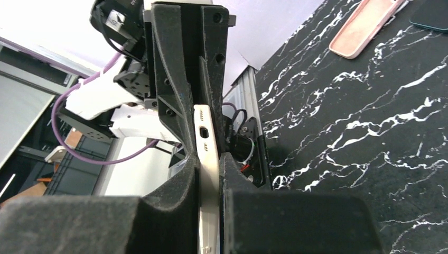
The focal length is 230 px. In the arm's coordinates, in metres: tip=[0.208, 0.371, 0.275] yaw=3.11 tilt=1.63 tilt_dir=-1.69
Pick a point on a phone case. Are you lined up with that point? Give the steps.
Phone case: at (372, 13)
Spot straight below the gripper: (398, 238)
Gap right in the image ≈ 0.150 m (as if seen from straight overhead; perspective puts the point's pixel left of the landing spot)
Gap up in the image ≈ 0.338 m
Image right, in the arm's axes = (cos(yaw), sin(yaw)) = (cos(3.11), sin(3.11)) = (-1.000, 0.032)
Image up, in the arm's axes = (-sin(yaw), cos(yaw)) = (-0.032, -1.000)
Move = gap right × image right + gap up × image up = 0.150 × (-1.000, 0.032) + 0.338 × (-0.032, -1.000) = (-0.161, -0.333) m
Goal = tip + move = (0.208, 0.371) + (-0.161, -0.333) = (0.047, 0.038) m
Distance to move = √((-0.161)² + (-0.333)²) = 0.370 m
Lined up (within 0.02 m)? 0.370 ≥ 0.02, so no
